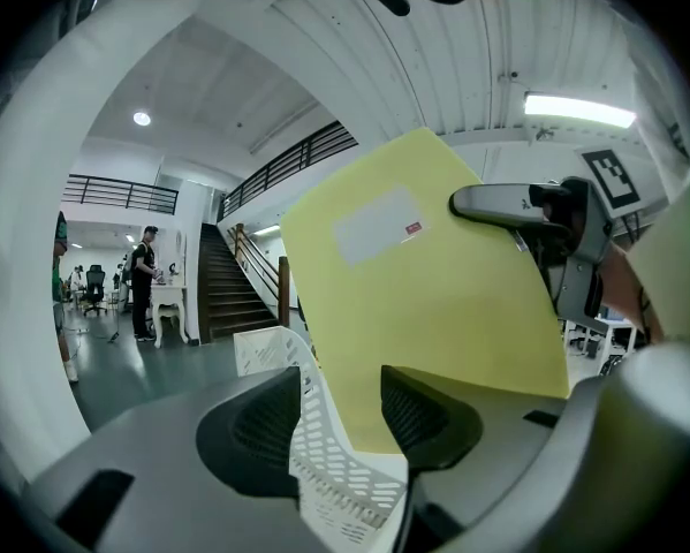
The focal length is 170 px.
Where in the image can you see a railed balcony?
(118, 194)

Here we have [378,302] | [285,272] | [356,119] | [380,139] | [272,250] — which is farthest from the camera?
[272,250]

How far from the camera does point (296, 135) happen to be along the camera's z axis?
4701mm

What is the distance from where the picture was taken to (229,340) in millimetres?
2020

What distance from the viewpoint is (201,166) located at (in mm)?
4348

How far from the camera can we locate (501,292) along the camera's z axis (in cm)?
11.5

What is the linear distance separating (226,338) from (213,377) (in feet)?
3.16

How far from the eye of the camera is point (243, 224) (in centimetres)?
414.3

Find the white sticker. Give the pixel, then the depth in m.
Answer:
(374,227), 0.169 m

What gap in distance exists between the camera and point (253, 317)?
2708mm

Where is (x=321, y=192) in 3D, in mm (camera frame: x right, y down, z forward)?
(-28, -103, 202)

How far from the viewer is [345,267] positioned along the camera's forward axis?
17.6 cm

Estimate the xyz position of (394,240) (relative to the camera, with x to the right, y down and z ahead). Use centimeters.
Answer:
(4.7, -3.4, 16.0)

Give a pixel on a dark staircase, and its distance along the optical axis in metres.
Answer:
(229, 292), 2.877 metres

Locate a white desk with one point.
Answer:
(166, 297)

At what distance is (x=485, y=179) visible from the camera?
86.27 inches

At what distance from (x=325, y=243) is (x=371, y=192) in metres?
0.07

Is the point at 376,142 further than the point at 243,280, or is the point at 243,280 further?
the point at 243,280

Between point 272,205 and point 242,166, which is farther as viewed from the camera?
point 242,166

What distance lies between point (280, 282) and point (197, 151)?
18.601ft
